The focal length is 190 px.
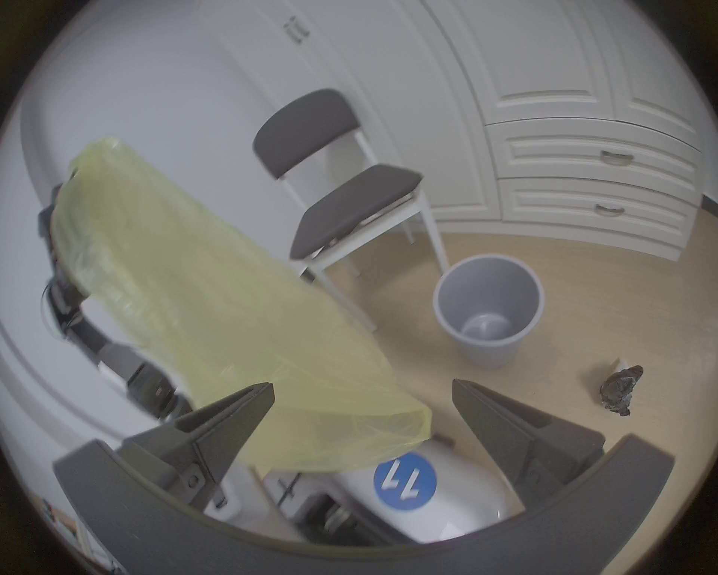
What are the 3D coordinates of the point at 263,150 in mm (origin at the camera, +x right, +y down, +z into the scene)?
(-347, -501, 572)

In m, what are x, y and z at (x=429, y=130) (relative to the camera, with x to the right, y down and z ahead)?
(0.235, -0.523, 0.515)

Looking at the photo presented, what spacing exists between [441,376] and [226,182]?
124.2 centimetres

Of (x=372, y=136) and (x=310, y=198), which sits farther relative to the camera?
(x=310, y=198)

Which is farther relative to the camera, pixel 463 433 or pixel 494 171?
pixel 494 171

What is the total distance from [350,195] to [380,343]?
51.6 centimetres

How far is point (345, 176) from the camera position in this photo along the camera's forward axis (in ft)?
2.94

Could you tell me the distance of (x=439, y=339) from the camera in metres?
0.59

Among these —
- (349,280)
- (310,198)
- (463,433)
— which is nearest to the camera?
(463,433)

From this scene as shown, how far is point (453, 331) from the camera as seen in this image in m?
0.35

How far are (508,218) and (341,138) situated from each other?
2.484 feet

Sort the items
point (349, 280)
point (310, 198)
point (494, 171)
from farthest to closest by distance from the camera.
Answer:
point (310, 198) > point (349, 280) > point (494, 171)

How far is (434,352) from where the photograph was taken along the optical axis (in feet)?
1.87

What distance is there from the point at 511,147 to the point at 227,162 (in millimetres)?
1203

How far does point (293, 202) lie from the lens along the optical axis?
107.0 cm

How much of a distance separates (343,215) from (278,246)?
0.74 m

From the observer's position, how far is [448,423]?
0.42 m

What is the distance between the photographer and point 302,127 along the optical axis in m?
0.55

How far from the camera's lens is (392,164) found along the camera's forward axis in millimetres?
708

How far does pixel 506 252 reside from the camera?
2.072 ft

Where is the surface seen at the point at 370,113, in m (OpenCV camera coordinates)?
(0.040, -0.633, 0.555)

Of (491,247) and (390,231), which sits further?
(390,231)

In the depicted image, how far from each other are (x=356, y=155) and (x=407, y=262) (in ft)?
1.76
